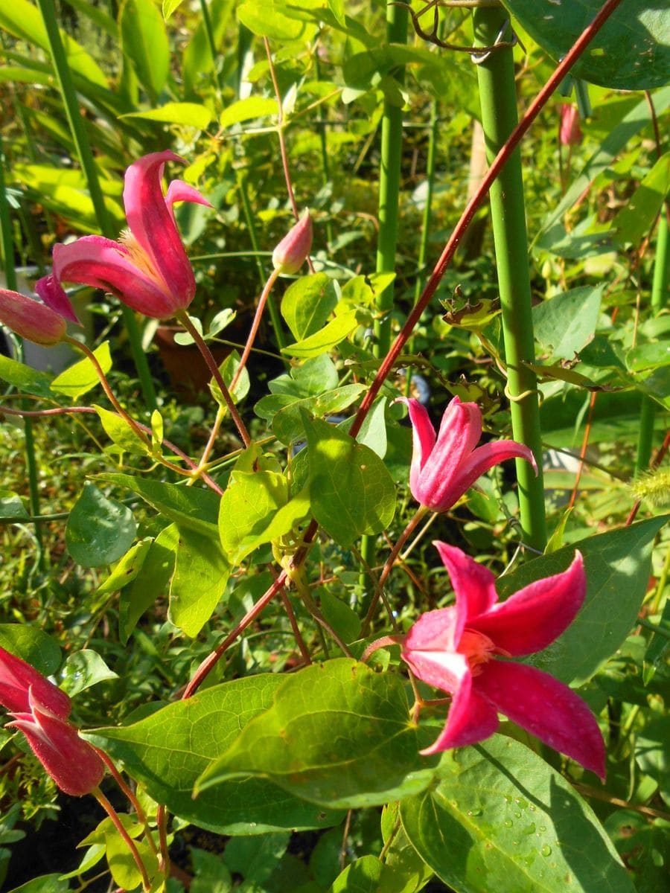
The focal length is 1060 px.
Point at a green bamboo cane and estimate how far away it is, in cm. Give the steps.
Pixel: (513, 263)
Edge pixels: (490, 8), (535, 548)
Size in pixels = √((535 - 490)² + (548 - 8)²) = 542 px
True size ≈ 14.9 cm
Distance = focal length × true size / size in pixels = 1060 × 14.9 / 542 = 29.1 cm
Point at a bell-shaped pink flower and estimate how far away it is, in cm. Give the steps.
Pixel: (492, 678)
Edge pixels: (435, 544), (603, 778)
Size in pixels = √((603 - 435)² + (778 - 544)²) = 288 px
True size ≈ 6.1 cm
Distance = focal length × true size / size in pixels = 1060 × 6.1 / 288 = 22.5 cm
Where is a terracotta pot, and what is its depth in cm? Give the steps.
Pixel: (186, 361)
Edge pixels: (155, 331), (208, 383)
Size in pixels = √((208 - 155)² + (383 - 331)²) = 74 px
True size ≈ 5.8 cm
Distance = focal length × true size / size in pixels = 1060 × 5.8 / 74 = 83.1 cm
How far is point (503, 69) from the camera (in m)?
0.276
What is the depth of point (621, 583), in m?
0.272
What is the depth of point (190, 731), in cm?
25.4
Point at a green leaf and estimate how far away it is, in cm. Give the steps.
Pixel: (196, 749)
Edge pixels: (85, 732), (336, 823)
Size in pixels = √((336 - 85)² + (823 - 732)²) = 267 px
True size ≈ 6.3 cm
Distance = focal length × true size / size in pixels = 1060 × 6.3 / 267 = 25.0 cm
